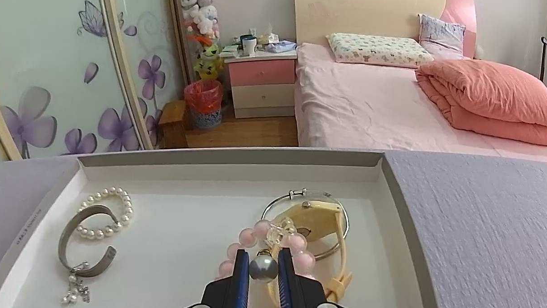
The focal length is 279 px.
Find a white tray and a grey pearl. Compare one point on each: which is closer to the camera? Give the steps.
White tray: at (219, 170), depth ≈ 26.0 cm
Grey pearl: at (264, 268), depth ≈ 11.8 cm
Depths: 11.8 < 26.0
Closer to the camera: grey pearl
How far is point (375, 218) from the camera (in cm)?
21.5
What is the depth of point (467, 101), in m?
0.803
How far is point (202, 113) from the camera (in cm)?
177.2
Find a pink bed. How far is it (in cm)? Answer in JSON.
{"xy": [377, 107], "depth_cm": 103.7}
